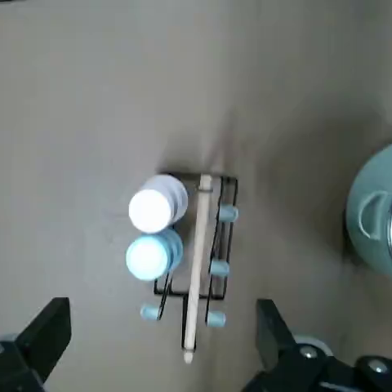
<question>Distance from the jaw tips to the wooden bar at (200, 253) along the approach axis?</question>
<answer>24.4 cm</answer>
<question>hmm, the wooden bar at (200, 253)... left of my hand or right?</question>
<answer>Right</answer>
